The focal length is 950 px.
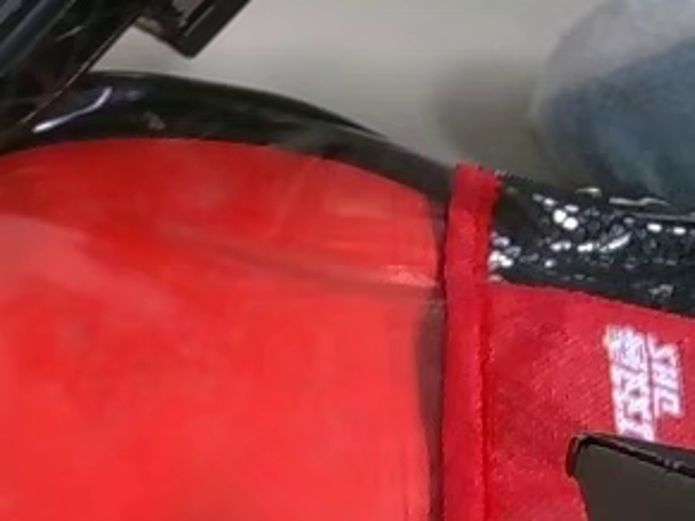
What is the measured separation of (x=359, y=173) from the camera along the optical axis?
0.266 m

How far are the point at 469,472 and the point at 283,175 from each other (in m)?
0.100

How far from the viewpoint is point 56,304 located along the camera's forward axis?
0.718 feet

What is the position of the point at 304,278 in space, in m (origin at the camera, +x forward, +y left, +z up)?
(0.243, 0.011, -0.005)

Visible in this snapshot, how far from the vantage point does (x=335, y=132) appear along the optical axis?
0.892 feet

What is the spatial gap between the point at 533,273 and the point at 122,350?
0.104m

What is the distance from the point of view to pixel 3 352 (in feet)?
0.669

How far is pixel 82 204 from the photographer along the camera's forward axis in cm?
24.4

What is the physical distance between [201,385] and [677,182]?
0.509 ft

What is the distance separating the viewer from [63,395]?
7.86 inches

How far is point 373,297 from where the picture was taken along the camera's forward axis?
24.2 cm

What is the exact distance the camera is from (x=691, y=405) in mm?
222

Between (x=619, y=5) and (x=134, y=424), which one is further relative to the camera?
(x=619, y=5)

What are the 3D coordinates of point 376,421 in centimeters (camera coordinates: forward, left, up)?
(21.3, -0.6, -3.6)

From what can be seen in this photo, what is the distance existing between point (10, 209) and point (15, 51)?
39 millimetres

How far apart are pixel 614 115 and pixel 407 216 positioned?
70 mm

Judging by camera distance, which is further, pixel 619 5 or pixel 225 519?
pixel 619 5

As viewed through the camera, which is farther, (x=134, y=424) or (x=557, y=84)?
(x=557, y=84)

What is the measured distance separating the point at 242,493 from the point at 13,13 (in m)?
0.129

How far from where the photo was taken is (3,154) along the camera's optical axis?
0.247 meters

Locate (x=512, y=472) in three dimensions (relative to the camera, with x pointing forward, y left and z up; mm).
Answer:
(203, -34, -45)
